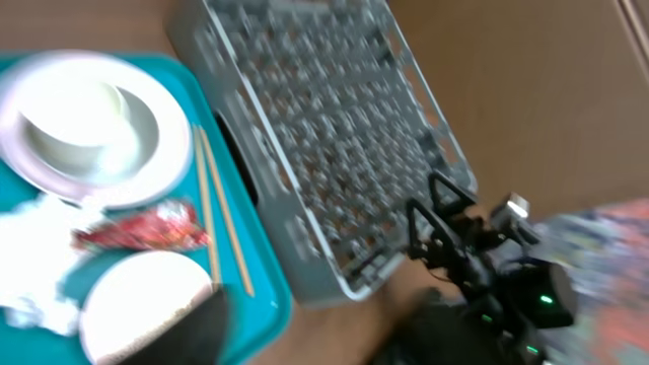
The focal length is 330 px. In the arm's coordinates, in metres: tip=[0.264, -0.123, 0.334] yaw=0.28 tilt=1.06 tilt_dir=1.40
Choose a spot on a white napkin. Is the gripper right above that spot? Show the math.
White napkin: at (39, 254)
Spot straight below the gripper: (122, 326)
Offset right in the picture ≈ -0.083 m
Offset up in the picture ≈ 0.057 m
Picture right, in the arm's axes = (cos(yaw), sin(yaw)) = (cos(0.28), sin(0.28)) = (0.961, 0.276)
Picture up, in the arm's axes = (-sin(yaw), cos(yaw)) = (-0.276, 0.961)
Move = offset right × picture right + offset up × picture up = -0.083 × (0.961, 0.276) + 0.057 × (-0.276, 0.961) = (-0.095, 0.032) m
New position = tip + move = (0.264, -0.123) + (-0.095, 0.032) = (0.169, -0.091) m
Distance to move = √((-0.095)² + 0.032²) = 0.100 m
Lined up (within 0.02 m)? 0.100 ≥ 0.02, so no
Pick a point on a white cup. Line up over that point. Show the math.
White cup: at (73, 106)
Spot straight below the gripper: (122, 326)
Offset right in the picture ≈ -0.095 m
Offset up in the picture ≈ 0.179 m
Picture right, in the arm's axes = (cos(yaw), sin(yaw)) = (cos(0.28), sin(0.28)) = (0.961, 0.276)
Picture up, in the arm's axes = (-sin(yaw), cos(yaw)) = (-0.276, 0.961)
Move = offset right × picture right + offset up × picture up = -0.095 × (0.961, 0.276) + 0.179 × (-0.276, 0.961) = (-0.141, 0.146) m
New position = tip + move = (0.264, -0.123) + (-0.141, 0.146) = (0.123, 0.023) m
Distance to move = √((-0.141)² + 0.146²) = 0.203 m
Lined up before moving (within 0.02 m)? 0.203 ≥ 0.02, so no
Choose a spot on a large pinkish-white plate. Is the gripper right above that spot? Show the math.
Large pinkish-white plate: at (149, 183)
Spot straight below the gripper: (122, 326)
Offset right in the picture ≈ -0.009 m, after correcting for the viewing angle (in raw pixels, the point is right of the landing spot)
Offset up in the picture ≈ 0.157 m
Picture right, in the arm's axes = (cos(yaw), sin(yaw)) = (cos(0.28), sin(0.28)) = (0.961, 0.276)
Picture up, in the arm's axes = (-sin(yaw), cos(yaw)) = (-0.276, 0.961)
Move = offset right × picture right + offset up × picture up = -0.009 × (0.961, 0.276) + 0.157 × (-0.276, 0.961) = (-0.052, 0.148) m
New position = tip + move = (0.264, -0.123) + (-0.052, 0.148) = (0.212, 0.025) m
Distance to move = √((-0.052)² + 0.148²) = 0.157 m
Lined up (within 0.02 m)? 0.157 ≥ 0.02, so no
